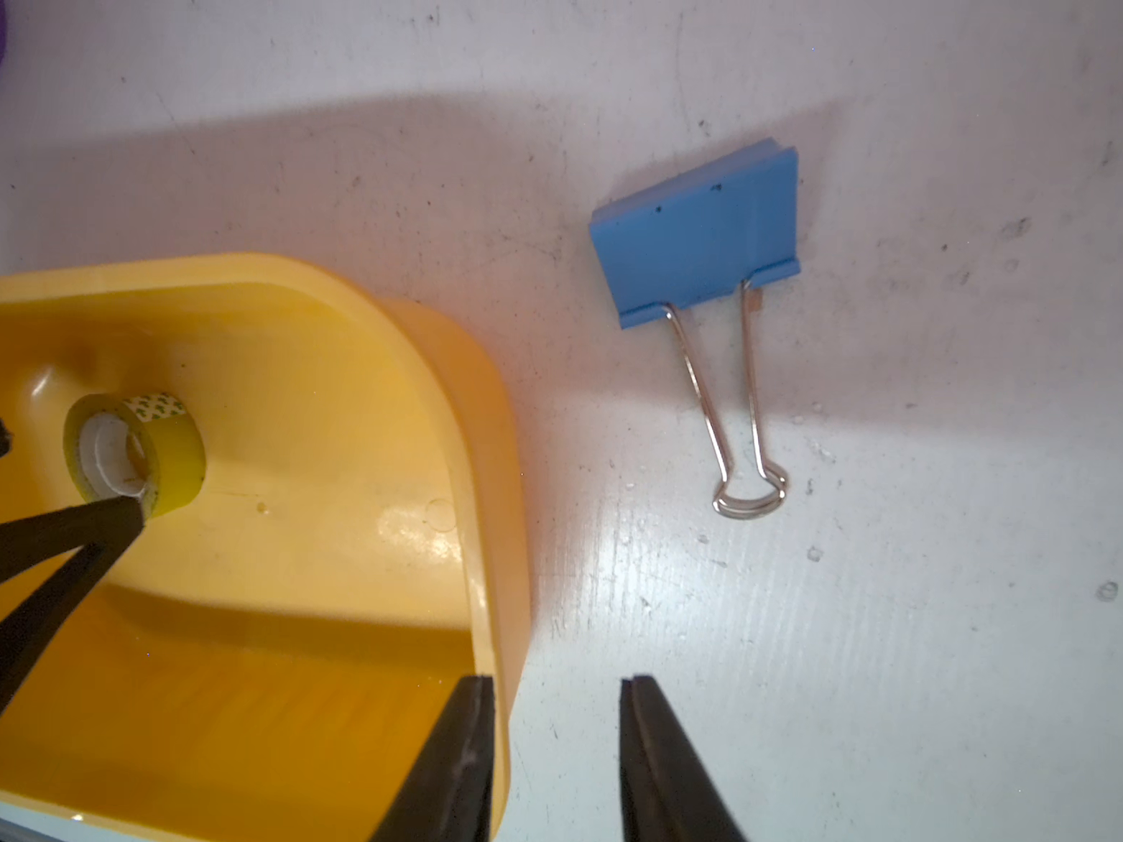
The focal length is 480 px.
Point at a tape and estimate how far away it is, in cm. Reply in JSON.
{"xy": [131, 441], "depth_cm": 19.7}
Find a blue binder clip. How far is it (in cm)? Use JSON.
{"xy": [692, 241], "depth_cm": 12.6}
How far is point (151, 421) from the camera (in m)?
0.183
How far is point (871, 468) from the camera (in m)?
0.145
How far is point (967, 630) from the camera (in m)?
0.151
